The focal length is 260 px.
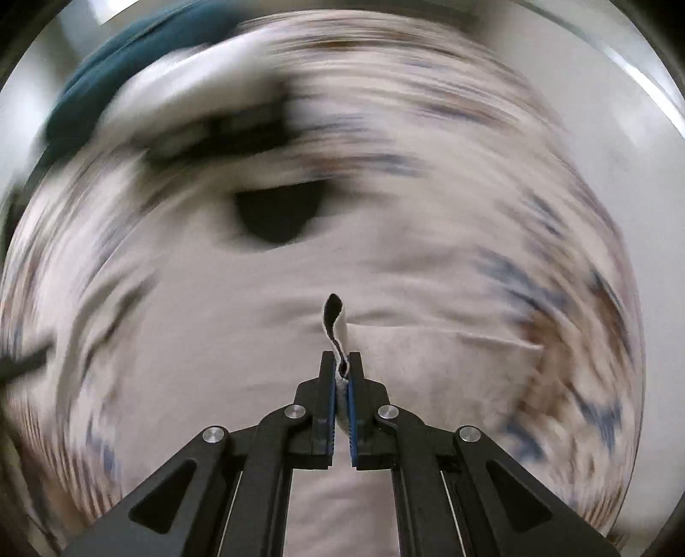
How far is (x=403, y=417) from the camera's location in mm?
78

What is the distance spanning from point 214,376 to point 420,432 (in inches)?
5.18

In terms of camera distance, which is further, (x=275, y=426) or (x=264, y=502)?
(x=275, y=426)

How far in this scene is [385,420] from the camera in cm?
7.7

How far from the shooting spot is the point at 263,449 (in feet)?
0.203

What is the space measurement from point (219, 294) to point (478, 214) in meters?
0.217

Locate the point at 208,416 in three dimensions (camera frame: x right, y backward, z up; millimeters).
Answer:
(-82, -141, -80)

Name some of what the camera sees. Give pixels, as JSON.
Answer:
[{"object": "beige garment", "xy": [256, 364]}, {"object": "dark trim strip", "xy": [333, 312]}]

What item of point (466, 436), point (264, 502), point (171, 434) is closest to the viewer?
point (264, 502)

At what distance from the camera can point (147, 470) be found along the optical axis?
0.406 feet

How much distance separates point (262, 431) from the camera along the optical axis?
7.1cm

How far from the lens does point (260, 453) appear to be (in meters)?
0.060

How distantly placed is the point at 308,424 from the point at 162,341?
0.455ft

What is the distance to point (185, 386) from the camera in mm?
146

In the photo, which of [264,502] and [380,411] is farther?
[380,411]

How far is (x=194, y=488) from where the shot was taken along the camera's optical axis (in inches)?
1.77

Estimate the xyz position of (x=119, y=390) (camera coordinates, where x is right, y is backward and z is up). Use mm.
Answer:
(-166, -140, -77)

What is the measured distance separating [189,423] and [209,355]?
1.98 inches
